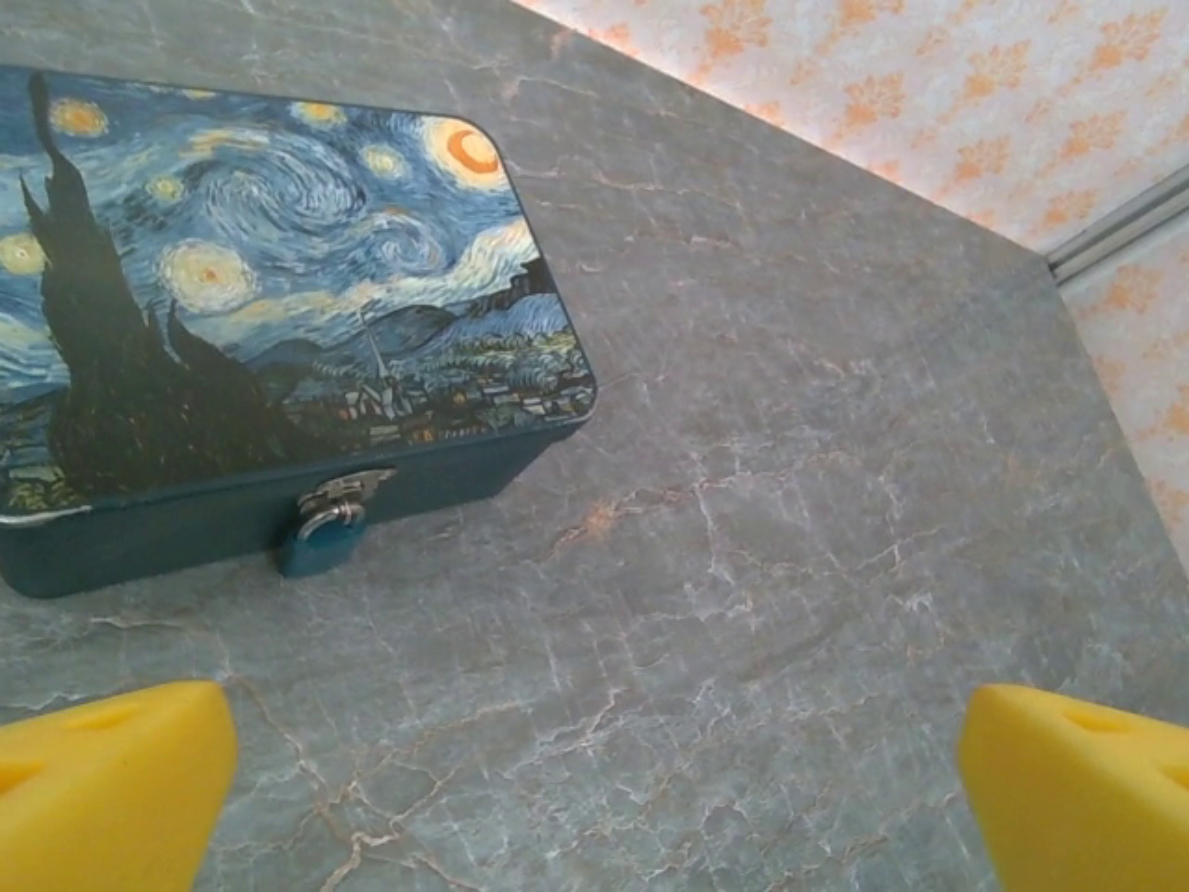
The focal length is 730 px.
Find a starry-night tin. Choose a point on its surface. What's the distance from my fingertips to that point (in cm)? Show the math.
Where the fingertips would meet: at (594, 718), depth: about 9.4 cm
Starry-night tin: at (287, 329), depth: about 20.1 cm
Ahead = object depth - fingertip depth = 20.1 - 9.4 = 10.7 cm
Right of the fingertips: about -8.4 cm
Down from the fingertips: about -6.7 cm
Total distance = sqrt(ahead^2 + right^2 + down^2) = sqrt(10.7^2 + (-8.4)^2 + (-6.7)^2) = 15.2 cm
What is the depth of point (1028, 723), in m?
0.080
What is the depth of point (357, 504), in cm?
22.7
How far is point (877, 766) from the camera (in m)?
0.341
